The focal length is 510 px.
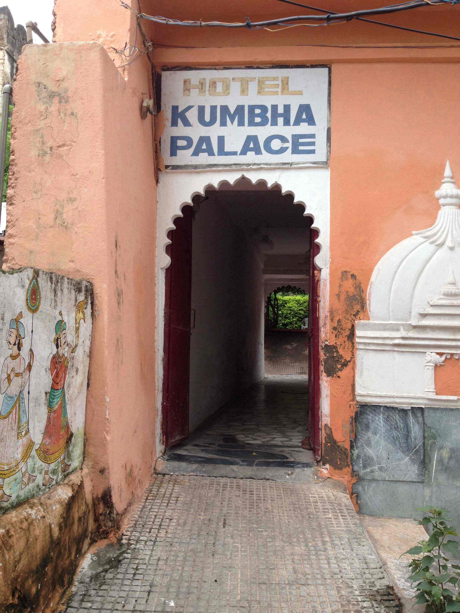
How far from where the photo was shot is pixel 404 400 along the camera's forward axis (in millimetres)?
4109

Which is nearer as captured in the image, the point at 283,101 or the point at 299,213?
the point at 283,101

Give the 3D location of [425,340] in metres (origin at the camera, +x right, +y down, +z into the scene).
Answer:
(1.56, 0.27, 4.09)

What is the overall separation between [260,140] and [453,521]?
347 cm

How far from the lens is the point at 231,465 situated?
430 cm

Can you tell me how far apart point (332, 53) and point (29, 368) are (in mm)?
3581

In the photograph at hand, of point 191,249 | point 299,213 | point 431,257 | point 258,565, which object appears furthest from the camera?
point 299,213

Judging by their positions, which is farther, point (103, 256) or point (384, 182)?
point (384, 182)

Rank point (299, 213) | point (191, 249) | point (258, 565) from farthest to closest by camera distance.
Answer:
point (299, 213) > point (191, 249) > point (258, 565)

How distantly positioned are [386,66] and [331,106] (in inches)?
22.2

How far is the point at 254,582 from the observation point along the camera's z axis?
2.95m

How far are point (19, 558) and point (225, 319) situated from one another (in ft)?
18.8

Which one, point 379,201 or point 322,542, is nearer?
point 322,542

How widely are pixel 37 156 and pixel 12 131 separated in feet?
0.68

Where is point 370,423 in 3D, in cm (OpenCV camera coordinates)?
(114, 95, 416)

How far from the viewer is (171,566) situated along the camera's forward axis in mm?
3061

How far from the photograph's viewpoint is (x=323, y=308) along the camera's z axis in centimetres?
432

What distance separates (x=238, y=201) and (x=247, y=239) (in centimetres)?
239

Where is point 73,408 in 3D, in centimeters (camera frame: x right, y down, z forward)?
(-93, 61, 305)

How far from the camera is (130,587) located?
285 centimetres

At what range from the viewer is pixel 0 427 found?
2.29 meters

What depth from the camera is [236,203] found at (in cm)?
711

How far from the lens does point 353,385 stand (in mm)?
4227
